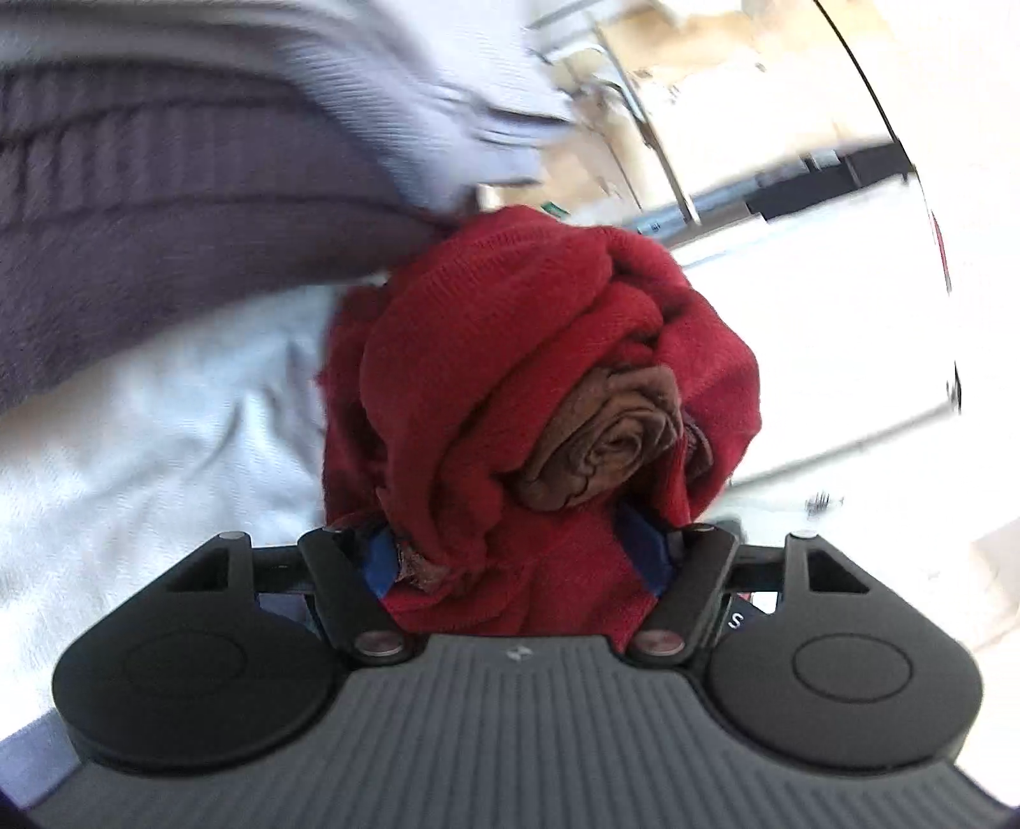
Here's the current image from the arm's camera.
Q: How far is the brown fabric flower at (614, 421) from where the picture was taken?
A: ~10.9 centimetres
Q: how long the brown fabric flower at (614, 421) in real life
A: ~4.7 centimetres
